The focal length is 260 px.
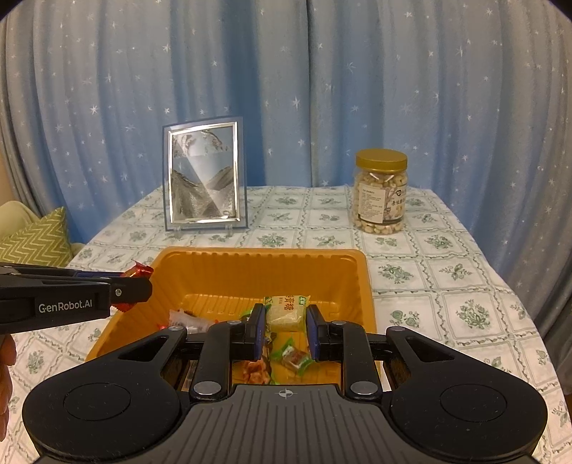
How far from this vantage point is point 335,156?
2.247 feet

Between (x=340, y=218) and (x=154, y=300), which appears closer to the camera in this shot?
(x=154, y=300)

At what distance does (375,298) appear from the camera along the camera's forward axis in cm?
33.5

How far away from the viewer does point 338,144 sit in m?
0.671

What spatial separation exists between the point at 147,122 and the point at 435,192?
89.9 centimetres

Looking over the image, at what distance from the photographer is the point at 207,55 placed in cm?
56.5

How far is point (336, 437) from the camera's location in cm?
4.1

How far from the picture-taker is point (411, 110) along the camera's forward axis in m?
0.567

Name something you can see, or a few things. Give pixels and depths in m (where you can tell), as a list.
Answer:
- orange tray (257, 254): 0.329 m
- green label (302, 300)
- green zigzag cushion (36, 239)

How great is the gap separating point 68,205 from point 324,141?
1102 millimetres

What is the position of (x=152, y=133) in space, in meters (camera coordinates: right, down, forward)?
(-0.413, -0.353, 0.704)

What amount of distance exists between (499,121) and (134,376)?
93.9cm

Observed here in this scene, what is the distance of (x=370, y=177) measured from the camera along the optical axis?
42.6 centimetres

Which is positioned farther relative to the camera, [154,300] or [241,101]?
[241,101]

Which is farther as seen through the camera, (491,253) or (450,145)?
(491,253)

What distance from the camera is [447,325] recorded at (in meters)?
0.281

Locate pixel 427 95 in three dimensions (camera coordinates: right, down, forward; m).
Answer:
(0.357, -0.380, 0.522)

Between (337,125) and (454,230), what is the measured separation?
1.304ft
